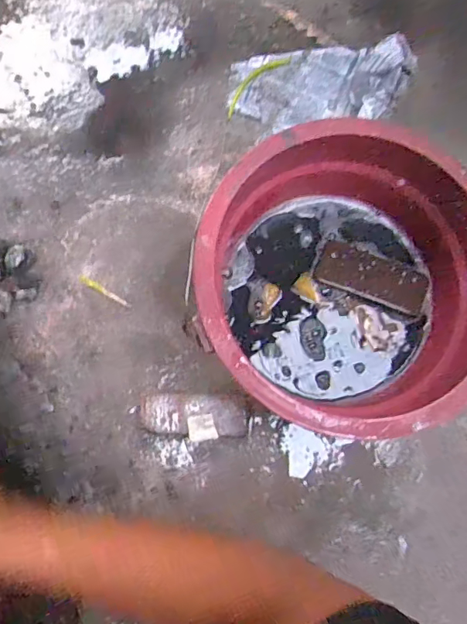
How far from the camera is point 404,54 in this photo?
27.42 inches

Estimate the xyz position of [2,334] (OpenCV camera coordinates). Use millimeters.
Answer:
(-281, 28, 596)

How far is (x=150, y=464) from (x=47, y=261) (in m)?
0.284

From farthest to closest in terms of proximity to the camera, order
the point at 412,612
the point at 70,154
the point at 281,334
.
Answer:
1. the point at 70,154
2. the point at 412,612
3. the point at 281,334

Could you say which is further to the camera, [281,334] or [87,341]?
[87,341]

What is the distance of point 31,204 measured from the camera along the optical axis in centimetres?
64.0

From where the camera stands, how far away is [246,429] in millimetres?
575

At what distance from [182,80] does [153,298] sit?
1.047 feet

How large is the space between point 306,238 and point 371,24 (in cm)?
40.1

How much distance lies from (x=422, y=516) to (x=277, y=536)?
17.1 cm

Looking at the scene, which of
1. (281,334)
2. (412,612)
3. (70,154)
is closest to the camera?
(281,334)

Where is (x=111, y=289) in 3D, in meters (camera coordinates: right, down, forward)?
(-0.152, -0.028, 0.611)

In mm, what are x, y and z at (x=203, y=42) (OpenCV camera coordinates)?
(-43, -387, 705)

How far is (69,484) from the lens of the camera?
22.31 inches

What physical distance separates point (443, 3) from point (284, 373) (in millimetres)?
659

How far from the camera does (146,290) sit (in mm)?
616

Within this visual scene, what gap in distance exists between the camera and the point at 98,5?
710 mm

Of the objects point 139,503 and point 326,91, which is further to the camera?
point 326,91

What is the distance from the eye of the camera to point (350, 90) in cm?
70.6

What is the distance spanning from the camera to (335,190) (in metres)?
0.558

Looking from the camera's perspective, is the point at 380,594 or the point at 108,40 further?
the point at 108,40

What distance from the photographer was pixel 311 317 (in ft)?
1.663

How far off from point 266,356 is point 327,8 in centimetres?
55.0
